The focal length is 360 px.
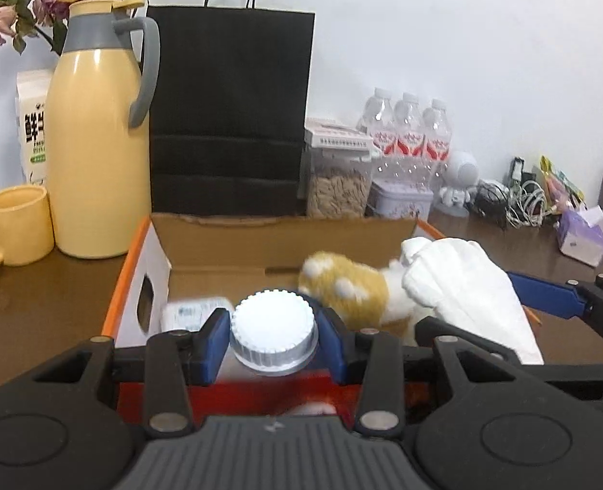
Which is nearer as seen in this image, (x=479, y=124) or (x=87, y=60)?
(x=87, y=60)

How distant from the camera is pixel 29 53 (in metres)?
0.457

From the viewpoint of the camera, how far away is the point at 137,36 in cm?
47.1

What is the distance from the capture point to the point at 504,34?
628mm

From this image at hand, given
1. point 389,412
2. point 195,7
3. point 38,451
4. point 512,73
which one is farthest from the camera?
point 512,73

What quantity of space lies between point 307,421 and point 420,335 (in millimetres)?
110

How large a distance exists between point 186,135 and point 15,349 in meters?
0.383

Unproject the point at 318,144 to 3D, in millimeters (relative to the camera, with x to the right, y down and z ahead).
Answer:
(25, -143, 502)

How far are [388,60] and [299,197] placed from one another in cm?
32.6

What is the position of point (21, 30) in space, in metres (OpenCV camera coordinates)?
(-0.388, -0.298, 0.320)

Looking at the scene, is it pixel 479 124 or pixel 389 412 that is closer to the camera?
pixel 389 412

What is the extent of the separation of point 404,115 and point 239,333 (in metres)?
0.631

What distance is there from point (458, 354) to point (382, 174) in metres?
0.600

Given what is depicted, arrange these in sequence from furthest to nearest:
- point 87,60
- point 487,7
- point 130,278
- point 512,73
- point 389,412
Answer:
1. point 512,73
2. point 487,7
3. point 87,60
4. point 130,278
5. point 389,412

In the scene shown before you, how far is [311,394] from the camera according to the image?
20.3 centimetres

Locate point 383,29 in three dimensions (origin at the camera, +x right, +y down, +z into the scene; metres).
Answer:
(0.165, -0.407, 0.587)

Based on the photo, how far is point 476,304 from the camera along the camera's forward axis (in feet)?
0.541

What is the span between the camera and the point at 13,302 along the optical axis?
29.1 centimetres

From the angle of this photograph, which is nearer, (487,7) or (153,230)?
(153,230)

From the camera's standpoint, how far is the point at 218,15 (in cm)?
44.0

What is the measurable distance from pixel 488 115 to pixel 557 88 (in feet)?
0.926

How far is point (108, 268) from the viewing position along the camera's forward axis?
1.262ft

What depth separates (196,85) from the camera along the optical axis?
18.81 inches
